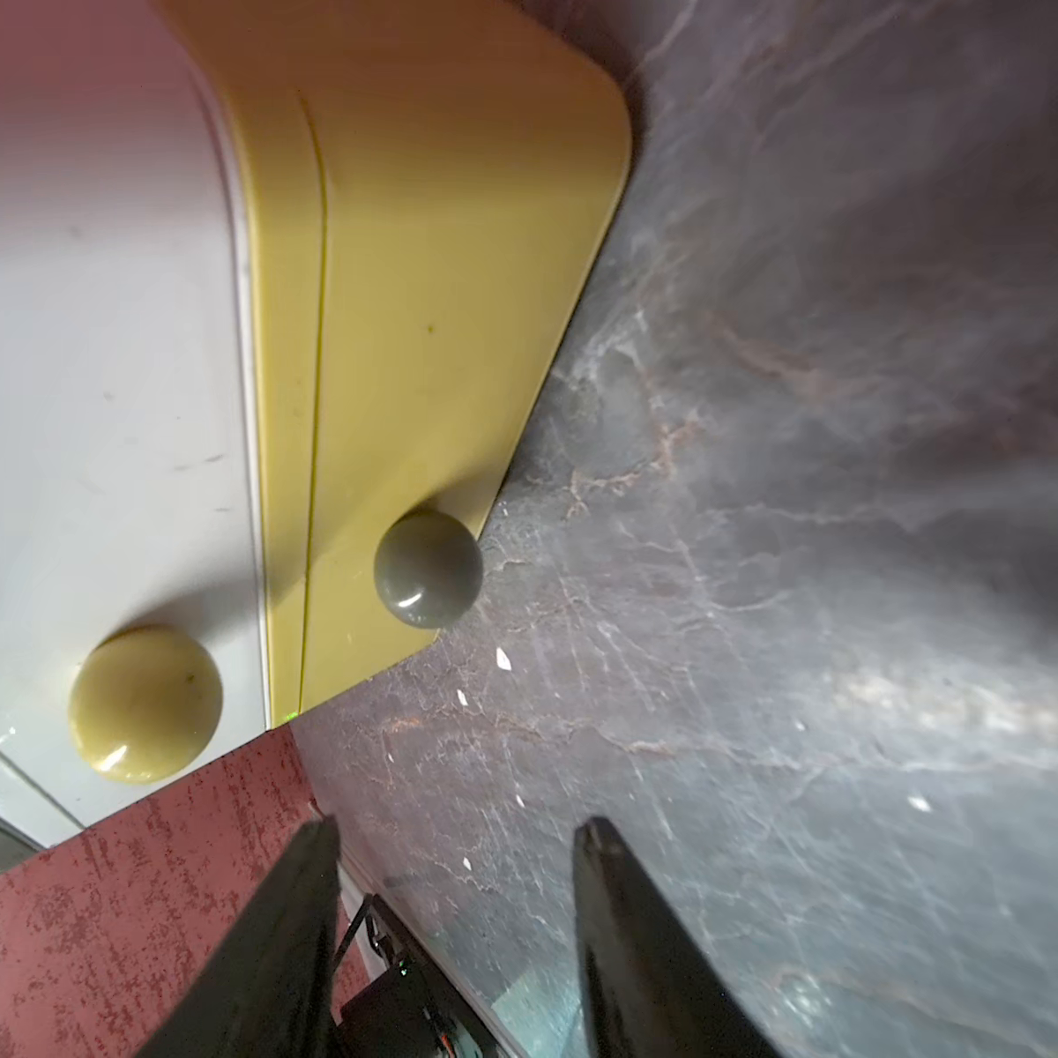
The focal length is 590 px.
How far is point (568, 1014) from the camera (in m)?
0.261
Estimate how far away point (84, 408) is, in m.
0.079
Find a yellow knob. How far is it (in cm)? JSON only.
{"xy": [146, 704], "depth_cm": 11.2}
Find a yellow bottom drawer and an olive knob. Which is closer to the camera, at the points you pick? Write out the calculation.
Yellow bottom drawer: at (433, 275), depth: about 9.7 cm
Olive knob: at (428, 569), depth: about 14.5 cm
Depths: 9.7 < 14.5
Answer: yellow bottom drawer
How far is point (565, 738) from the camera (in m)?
0.193
